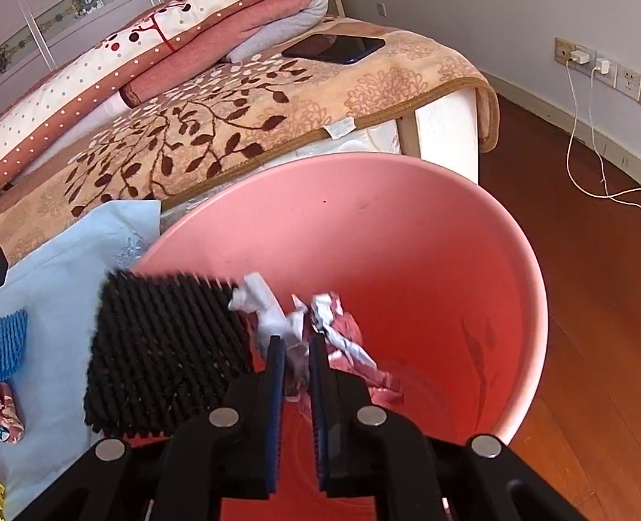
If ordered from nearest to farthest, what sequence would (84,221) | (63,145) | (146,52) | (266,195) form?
(266,195)
(84,221)
(146,52)
(63,145)

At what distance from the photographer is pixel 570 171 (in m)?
0.88

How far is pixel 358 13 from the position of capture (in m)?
2.03

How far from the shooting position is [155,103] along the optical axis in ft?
1.68

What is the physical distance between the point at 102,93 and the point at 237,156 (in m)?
0.33

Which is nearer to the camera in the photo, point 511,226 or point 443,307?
point 511,226

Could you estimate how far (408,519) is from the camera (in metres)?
0.05

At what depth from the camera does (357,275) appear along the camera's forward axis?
0.28 m

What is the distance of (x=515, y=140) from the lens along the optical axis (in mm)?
1039

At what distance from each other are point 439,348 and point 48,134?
0.66 m

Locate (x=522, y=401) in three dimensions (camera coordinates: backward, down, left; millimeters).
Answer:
(-100, 45, -65)

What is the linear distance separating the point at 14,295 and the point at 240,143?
30.0cm

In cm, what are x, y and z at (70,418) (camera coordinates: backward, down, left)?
(-18.1, 10.3, 15.8)

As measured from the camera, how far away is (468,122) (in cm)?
43.6

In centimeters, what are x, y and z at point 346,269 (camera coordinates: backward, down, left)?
(-28.4, 0.7, -2.0)

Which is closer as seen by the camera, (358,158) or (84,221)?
(358,158)

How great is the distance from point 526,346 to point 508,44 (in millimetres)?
1421

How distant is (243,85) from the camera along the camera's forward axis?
0.44 m

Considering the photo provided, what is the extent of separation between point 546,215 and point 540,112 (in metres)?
0.56

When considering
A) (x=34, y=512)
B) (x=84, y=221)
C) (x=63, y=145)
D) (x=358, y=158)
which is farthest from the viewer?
(x=63, y=145)

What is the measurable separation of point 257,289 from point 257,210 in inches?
4.96

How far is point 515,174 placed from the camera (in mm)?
930

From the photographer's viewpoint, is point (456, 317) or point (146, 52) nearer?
point (456, 317)
